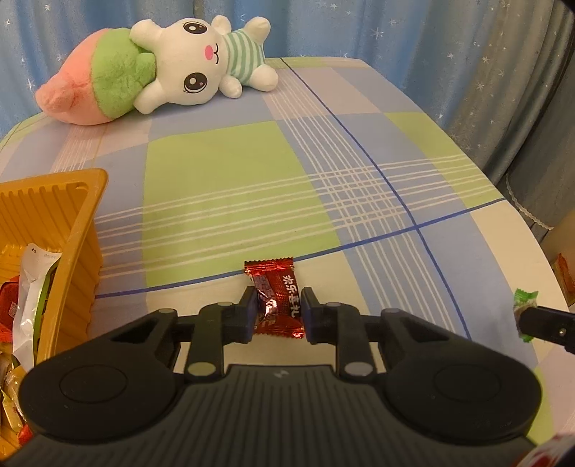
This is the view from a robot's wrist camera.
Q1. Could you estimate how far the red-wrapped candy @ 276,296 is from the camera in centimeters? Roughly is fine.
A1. 16

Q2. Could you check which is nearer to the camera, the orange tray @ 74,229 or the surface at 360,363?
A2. surface at 360,363

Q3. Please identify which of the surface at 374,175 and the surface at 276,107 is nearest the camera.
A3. surface at 374,175

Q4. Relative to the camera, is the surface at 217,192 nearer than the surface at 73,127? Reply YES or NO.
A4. YES

